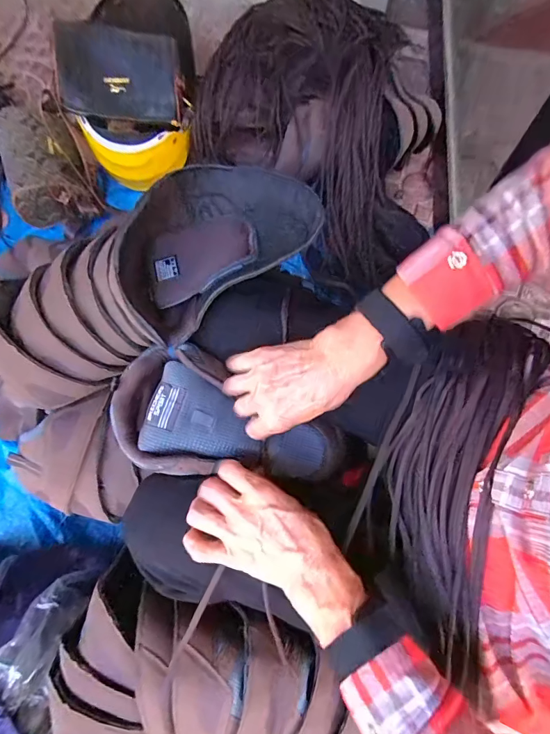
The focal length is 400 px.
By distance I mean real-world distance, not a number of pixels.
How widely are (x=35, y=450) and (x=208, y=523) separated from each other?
0.852 ft

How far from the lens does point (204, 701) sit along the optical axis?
0.347 metres

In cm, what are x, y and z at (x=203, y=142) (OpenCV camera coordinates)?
(-14.6, -46.2, 86.1)

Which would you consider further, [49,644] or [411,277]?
[49,644]

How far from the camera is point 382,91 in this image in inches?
27.94

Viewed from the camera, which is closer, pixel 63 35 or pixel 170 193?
pixel 170 193

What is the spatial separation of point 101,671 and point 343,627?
0.283 metres

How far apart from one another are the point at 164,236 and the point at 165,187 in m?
0.048

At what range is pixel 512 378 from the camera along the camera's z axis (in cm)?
33.3

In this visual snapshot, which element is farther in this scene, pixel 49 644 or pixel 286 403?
pixel 49 644

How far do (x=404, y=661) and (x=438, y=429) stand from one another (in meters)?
0.181

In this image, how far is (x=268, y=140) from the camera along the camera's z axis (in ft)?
2.763

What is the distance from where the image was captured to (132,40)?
2.528 feet

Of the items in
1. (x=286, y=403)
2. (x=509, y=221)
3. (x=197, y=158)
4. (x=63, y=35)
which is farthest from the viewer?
(x=197, y=158)

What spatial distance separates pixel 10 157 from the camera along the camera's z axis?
0.824 meters

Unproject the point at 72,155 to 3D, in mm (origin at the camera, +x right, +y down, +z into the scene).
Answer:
(-404, -420, 838)

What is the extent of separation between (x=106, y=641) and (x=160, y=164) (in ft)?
2.651

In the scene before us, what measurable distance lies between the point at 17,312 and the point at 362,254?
0.590 m

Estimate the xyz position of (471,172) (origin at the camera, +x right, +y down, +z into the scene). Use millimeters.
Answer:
(408, -399, 833)

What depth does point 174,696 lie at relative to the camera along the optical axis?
35.0cm

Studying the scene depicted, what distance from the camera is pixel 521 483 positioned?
267 mm

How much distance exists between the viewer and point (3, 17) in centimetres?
109.3

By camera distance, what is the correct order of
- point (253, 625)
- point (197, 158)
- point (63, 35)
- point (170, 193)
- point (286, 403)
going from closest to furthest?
point (286, 403), point (253, 625), point (170, 193), point (63, 35), point (197, 158)
